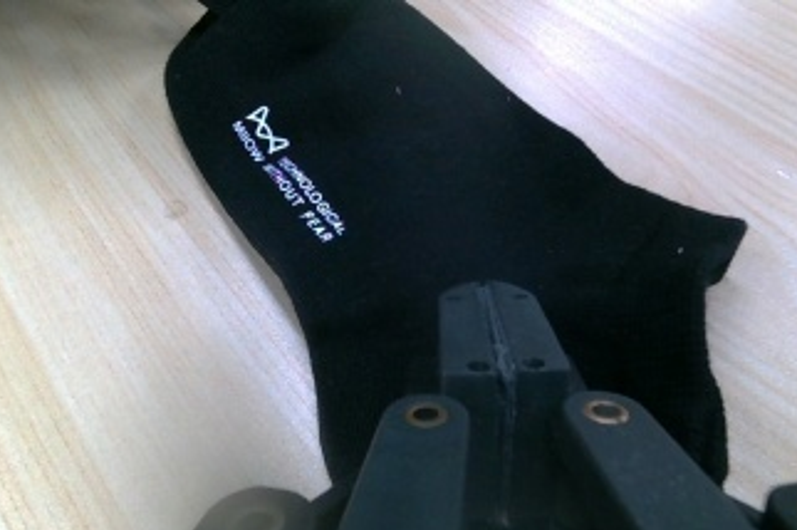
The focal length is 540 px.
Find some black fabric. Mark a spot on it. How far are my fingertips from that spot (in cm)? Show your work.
Where the fingertips would meet: pixel (477, 328), depth ≈ 11.2 cm
Black fabric: pixel (335, 105), depth ≈ 14.7 cm
Ahead = object depth - fingertip depth = 14.7 - 11.2 = 3.5 cm
Right of the fingertips ≈ -3.6 cm
Down from the fingertips ≈ -5.9 cm
Total distance = sqrt(ahead^2 + right^2 + down^2) = sqrt(3.5^2 + (-3.6)^2 + (-5.9)^2) = 7.7 cm
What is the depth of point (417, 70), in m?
0.160
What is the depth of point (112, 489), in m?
0.103
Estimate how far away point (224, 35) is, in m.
0.169
